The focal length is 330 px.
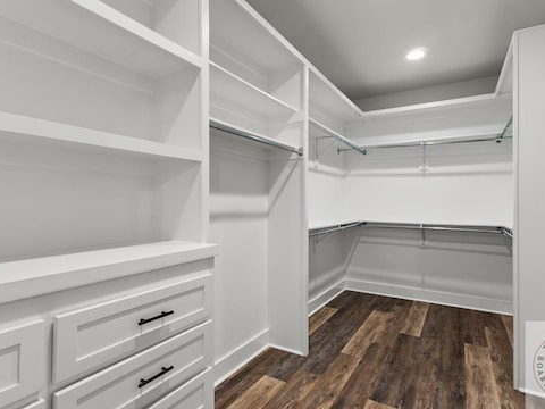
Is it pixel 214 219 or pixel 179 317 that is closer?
pixel 179 317

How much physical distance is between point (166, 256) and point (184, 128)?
60 centimetres

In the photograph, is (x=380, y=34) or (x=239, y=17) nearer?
(x=239, y=17)

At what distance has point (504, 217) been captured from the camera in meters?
3.40

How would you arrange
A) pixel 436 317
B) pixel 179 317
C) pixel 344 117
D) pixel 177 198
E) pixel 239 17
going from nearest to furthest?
pixel 179 317, pixel 177 198, pixel 239 17, pixel 436 317, pixel 344 117

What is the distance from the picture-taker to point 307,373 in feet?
7.08

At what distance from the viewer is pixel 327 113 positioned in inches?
141

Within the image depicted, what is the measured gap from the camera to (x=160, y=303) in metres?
1.11

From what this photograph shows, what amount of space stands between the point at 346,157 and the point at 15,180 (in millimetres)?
3606

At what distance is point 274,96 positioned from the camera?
2.48m

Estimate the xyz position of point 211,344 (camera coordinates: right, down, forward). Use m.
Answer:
(-0.25, 0.57, 1.34)

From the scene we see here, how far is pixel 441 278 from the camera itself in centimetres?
370

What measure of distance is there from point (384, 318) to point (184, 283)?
8.37 feet

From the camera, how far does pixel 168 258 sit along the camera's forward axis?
113 centimetres

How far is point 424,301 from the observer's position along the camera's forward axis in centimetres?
374

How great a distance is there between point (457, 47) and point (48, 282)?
3.39m

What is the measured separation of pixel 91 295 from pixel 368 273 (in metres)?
3.62

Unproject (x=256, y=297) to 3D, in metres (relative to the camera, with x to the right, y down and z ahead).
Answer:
(-0.12, 0.68, 2.40)

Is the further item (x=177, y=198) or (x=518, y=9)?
(x=518, y=9)

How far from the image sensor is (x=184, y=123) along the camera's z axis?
1428 mm

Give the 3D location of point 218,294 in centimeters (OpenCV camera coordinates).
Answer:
(-33, 55, 200)

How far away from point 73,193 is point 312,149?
98.1 inches

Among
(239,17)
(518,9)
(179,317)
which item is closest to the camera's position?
(179,317)
